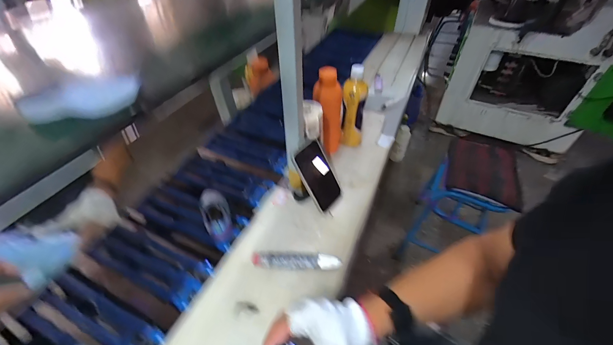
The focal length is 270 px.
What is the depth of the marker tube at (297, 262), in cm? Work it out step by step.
Endpoints: (251, 260), (341, 261)
Actual size ≈ 17.5 cm
Size in pixels = √((341 - 251)² + (261 - 260)²) = 90 px
Distance from the camera = focal length · actual size / size in pixels = 270 · 17.5 / 90 = 52.5 cm
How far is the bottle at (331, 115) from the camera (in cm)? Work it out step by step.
Endpoints: (329, 65), (329, 155)
Actual size ≈ 22.3 cm
Size in pixels = 155 - 65 = 90 px
Distance from the camera = focal length · actual size / size in pixels = 270 · 22.3 / 90 = 66.9 cm
